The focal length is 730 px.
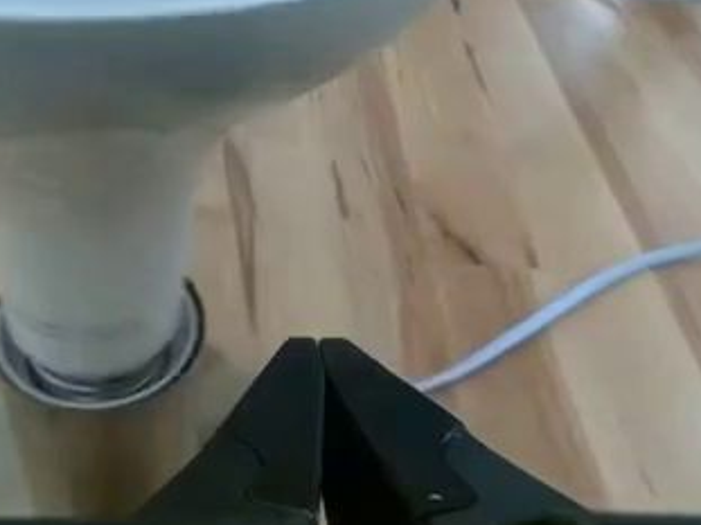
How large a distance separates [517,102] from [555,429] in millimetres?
180

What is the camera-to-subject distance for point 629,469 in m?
0.230

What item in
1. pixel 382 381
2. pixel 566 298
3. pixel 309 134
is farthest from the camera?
pixel 309 134

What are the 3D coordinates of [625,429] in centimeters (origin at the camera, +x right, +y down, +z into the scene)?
(8.4, 5.2, 23.9)

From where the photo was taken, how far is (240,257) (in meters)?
0.257

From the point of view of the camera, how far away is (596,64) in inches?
15.64

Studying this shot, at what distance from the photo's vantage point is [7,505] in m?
0.181

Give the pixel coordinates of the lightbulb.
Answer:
(73,84)

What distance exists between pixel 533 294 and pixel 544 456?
0.066m

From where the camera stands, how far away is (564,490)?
8.67 inches

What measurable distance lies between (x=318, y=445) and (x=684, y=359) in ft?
0.735

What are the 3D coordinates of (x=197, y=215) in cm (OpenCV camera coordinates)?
(-5.8, -1.8, 26.7)

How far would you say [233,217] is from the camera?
0.271 m

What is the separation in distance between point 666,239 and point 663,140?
7.2 cm

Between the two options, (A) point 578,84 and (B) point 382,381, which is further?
(A) point 578,84

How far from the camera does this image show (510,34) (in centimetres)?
40.6

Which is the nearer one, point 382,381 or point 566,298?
point 382,381

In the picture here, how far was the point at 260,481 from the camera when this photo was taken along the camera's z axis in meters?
0.064
